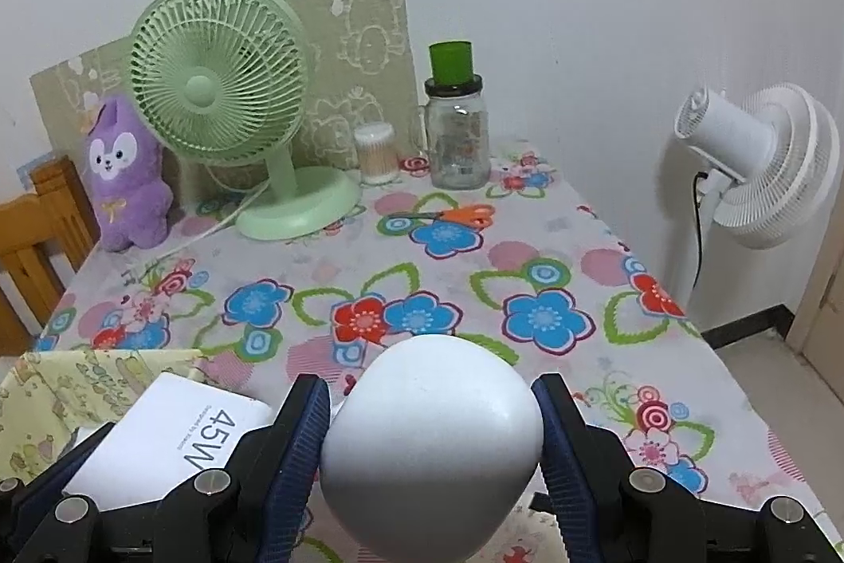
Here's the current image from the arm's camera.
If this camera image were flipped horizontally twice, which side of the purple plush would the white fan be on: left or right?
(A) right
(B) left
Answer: (A) right
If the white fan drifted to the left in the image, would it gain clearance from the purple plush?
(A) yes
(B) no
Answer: (B) no
